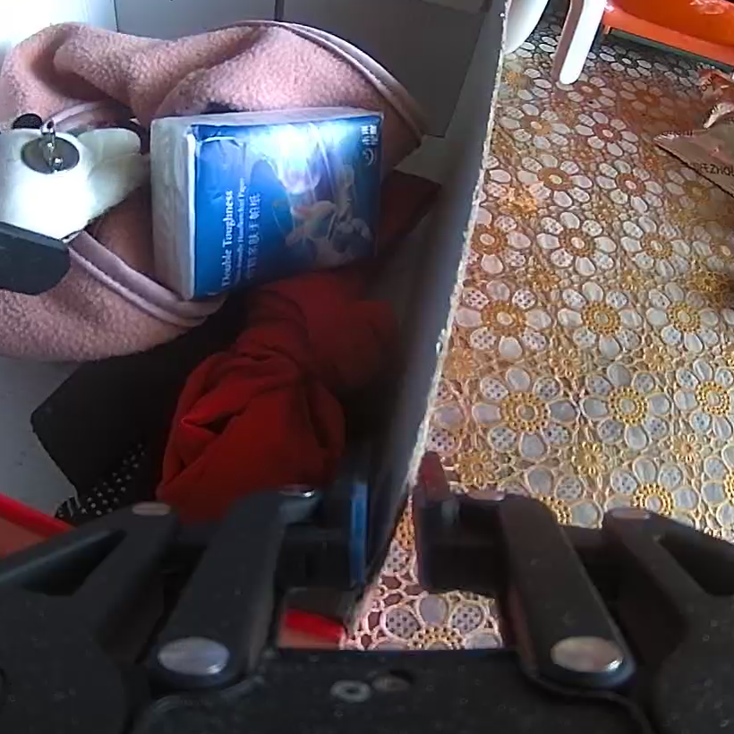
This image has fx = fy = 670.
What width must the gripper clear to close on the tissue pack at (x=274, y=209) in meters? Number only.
0.051
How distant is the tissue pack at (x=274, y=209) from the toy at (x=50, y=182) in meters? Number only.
0.068
